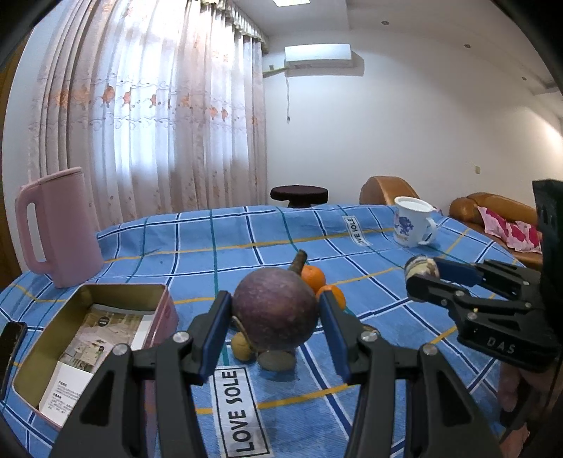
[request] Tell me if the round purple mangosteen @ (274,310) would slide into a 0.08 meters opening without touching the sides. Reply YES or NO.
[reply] YES
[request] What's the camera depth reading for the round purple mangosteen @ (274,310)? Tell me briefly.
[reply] The depth is 0.098 meters.
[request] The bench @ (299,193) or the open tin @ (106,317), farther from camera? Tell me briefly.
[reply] The bench is deeper.
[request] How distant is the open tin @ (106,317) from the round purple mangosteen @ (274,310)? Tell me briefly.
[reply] Roughly 0.264 meters.
